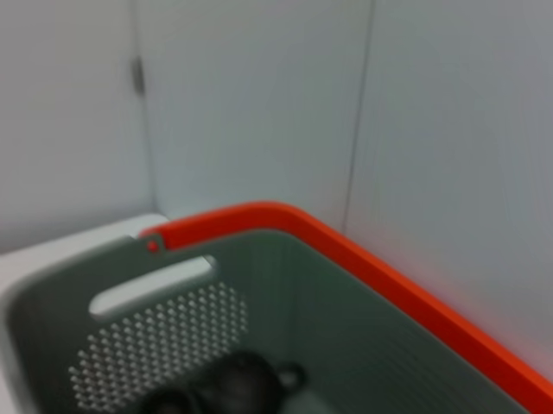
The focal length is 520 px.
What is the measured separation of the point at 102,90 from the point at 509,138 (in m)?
0.542

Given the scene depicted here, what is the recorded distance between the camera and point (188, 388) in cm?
49.8

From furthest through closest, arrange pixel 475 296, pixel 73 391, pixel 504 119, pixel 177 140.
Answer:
1. pixel 177 140
2. pixel 73 391
3. pixel 475 296
4. pixel 504 119

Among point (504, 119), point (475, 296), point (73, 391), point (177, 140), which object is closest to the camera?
point (504, 119)

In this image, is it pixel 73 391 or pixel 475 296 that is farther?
pixel 73 391

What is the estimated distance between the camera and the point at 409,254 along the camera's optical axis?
0.398 metres

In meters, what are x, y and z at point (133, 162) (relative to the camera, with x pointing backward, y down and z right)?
(-0.762, -0.069, -0.215)

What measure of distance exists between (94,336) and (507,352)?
307mm

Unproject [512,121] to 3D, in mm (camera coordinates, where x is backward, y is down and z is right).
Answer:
(-298, -50, 131)

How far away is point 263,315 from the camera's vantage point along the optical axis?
517 mm

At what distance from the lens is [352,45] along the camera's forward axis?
1.255ft

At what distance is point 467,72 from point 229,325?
31.9 cm

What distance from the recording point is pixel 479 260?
1.137 feet

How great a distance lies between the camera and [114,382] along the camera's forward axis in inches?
18.10

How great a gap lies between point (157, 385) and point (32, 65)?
1.326ft

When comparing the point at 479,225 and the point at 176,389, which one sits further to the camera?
the point at 176,389

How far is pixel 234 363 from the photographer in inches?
19.30

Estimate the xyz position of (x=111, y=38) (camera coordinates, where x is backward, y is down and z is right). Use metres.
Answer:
(-0.661, -0.216, -0.212)

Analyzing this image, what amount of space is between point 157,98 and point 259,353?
377 mm

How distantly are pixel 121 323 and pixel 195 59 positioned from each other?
307mm

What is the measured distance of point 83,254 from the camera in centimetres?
39.1

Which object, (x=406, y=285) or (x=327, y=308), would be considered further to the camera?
(x=327, y=308)

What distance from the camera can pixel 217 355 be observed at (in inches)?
20.27
